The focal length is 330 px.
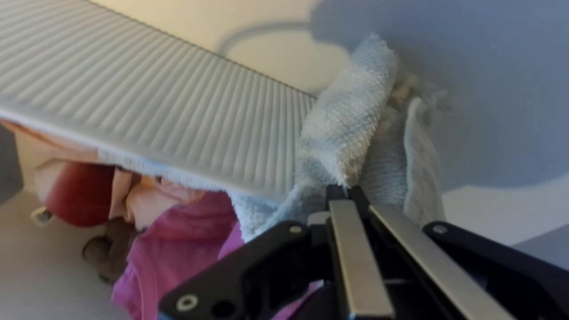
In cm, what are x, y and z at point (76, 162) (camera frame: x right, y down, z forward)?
(-20.8, 0.1, 32.4)

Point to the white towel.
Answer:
[350,110]

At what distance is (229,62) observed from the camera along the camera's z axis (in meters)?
0.275

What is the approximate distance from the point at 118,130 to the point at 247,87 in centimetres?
11.2

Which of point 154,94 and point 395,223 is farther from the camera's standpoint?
point 154,94

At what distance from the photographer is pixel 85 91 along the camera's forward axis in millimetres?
173

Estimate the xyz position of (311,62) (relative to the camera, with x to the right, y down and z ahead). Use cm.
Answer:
(2.1, -8.2, 27.1)

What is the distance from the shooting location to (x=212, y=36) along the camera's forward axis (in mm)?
266

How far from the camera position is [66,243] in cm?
38.0

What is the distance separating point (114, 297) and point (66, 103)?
0.246 meters

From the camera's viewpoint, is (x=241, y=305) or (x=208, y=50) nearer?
(x=241, y=305)

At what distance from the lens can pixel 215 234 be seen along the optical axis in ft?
1.132

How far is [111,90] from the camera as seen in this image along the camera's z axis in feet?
0.601

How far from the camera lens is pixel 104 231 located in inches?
15.36

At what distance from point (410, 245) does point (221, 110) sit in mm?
153

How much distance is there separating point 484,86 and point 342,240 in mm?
240

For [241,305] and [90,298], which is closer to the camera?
[241,305]

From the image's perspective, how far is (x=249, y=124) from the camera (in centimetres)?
21.2
